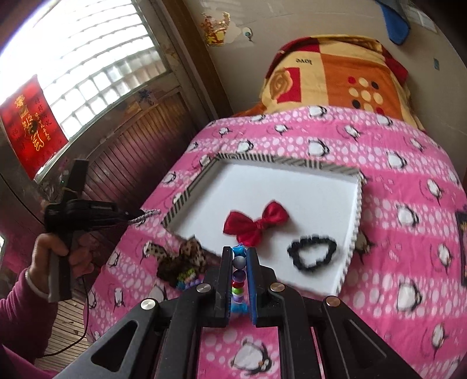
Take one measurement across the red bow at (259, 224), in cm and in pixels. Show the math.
Physical size ≈ 11.1 cm
Endpoints: (223, 233), (289, 217)
Apparent size = √((289 − 223)² + (233 − 217)²) = 68 px
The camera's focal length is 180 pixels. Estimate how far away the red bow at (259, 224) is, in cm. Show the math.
Depth = focal length × physical size / apparent size = 180 × 11.1 / 68 = 29.4 cm
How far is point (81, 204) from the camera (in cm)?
17.6
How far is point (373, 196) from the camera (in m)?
0.260
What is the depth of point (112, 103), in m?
0.411
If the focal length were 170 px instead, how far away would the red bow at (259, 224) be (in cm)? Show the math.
Depth = focal length × physical size / apparent size = 170 × 11.1 / 68 = 27.8 cm
